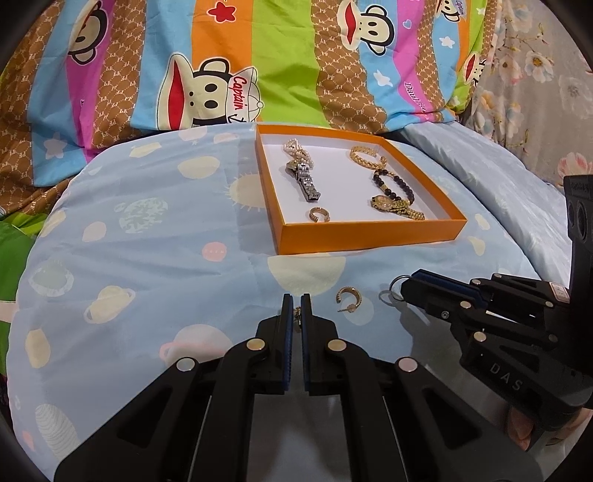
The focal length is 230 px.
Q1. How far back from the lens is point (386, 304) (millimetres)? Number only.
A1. 153

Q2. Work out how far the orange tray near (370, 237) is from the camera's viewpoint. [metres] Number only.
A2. 0.17

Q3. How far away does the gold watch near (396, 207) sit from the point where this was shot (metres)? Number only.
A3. 0.23

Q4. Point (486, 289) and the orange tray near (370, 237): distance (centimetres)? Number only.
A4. 10

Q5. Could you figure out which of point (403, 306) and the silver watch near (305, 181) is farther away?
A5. silver watch near (305, 181)

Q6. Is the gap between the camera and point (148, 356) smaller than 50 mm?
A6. Nope.

